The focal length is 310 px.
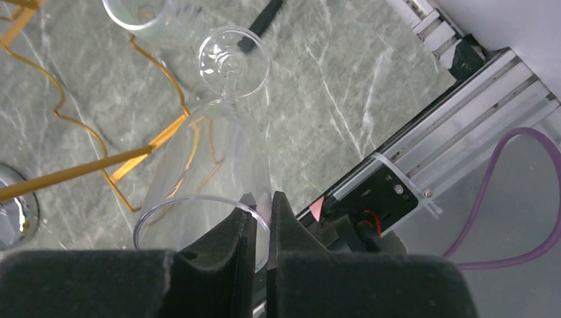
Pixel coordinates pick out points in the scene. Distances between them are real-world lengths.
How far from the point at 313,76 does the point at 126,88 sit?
0.27m

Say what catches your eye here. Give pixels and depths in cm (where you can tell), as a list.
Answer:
- rack (62, 175): 26.2 cm
- wine glass (212, 151)

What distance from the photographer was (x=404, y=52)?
0.38 m

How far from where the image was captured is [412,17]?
1.251 ft

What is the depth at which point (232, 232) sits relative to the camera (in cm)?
9.0

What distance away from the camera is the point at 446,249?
0.41m

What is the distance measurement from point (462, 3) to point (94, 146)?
0.54 meters

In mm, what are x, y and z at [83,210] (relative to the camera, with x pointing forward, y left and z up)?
(484, 312, -81)

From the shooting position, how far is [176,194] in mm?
115

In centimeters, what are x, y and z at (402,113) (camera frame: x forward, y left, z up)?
(39.4, -15.6, 5.7)

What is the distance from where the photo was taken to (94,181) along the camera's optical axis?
0.47m

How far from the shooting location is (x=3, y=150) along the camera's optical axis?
1.590ft

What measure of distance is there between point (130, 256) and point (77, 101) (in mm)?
515

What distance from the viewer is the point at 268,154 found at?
1.401 feet

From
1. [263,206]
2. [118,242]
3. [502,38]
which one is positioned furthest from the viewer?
[118,242]

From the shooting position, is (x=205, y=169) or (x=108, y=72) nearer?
(x=205, y=169)

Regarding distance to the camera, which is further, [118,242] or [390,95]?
[118,242]

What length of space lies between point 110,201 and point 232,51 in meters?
0.34
